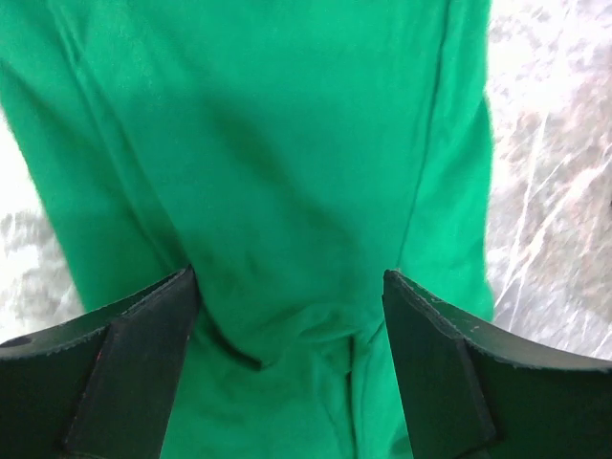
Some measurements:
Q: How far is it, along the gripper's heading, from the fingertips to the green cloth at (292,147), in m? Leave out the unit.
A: 0.050
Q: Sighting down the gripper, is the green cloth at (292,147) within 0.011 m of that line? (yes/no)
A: No.
